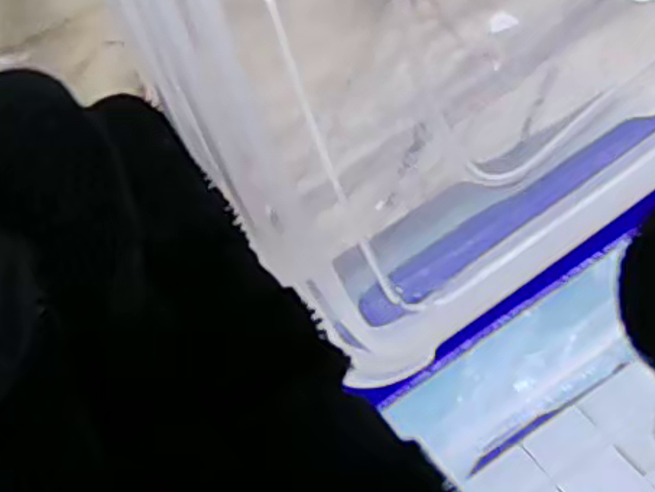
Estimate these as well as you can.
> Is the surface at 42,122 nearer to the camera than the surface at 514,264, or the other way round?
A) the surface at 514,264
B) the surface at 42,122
B) the surface at 42,122
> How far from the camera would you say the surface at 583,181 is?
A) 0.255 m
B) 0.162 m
A) 0.255 m
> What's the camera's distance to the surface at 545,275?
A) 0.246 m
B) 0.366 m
A) 0.246 m
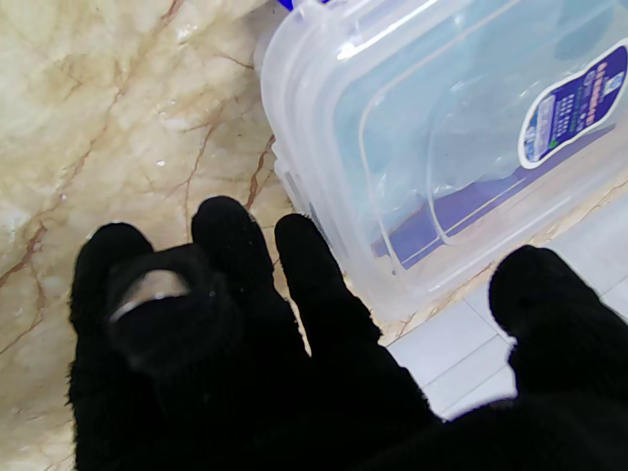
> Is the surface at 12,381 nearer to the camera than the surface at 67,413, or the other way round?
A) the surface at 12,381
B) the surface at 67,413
A) the surface at 12,381
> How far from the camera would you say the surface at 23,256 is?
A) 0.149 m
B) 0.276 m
A) 0.149 m
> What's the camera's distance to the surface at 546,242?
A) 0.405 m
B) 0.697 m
A) 0.405 m
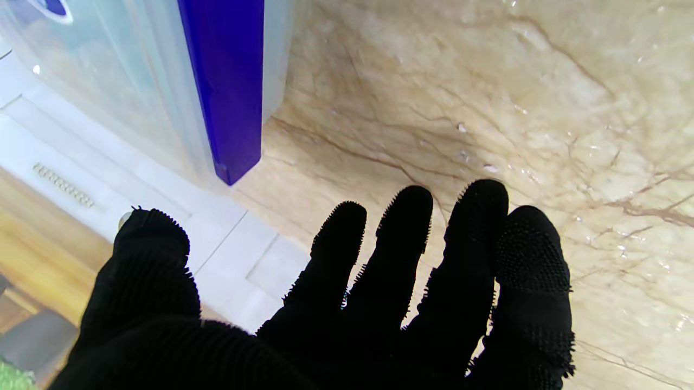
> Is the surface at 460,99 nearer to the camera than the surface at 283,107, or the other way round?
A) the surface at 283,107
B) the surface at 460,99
B) the surface at 460,99
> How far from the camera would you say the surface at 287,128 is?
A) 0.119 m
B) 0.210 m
B) 0.210 m
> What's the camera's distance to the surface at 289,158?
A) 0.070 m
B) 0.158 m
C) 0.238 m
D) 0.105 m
C) 0.238 m
